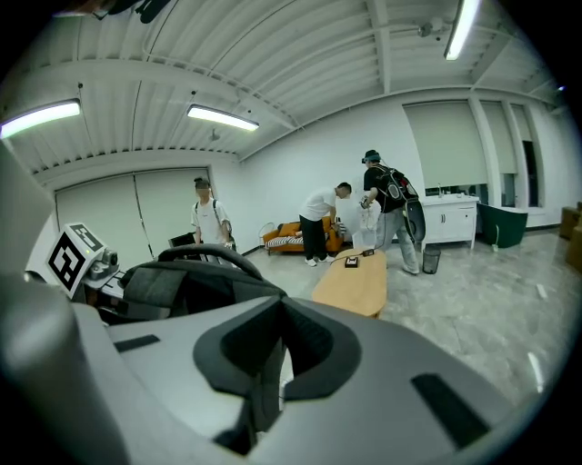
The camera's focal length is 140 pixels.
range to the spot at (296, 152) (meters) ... 2.61
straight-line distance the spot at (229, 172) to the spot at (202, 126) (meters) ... 1.45
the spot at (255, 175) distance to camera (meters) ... 3.35
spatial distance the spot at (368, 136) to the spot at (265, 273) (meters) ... 2.95
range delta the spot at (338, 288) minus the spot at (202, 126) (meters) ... -0.85
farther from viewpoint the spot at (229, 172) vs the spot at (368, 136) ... spot at (229, 172)
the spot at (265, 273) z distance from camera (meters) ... 2.29
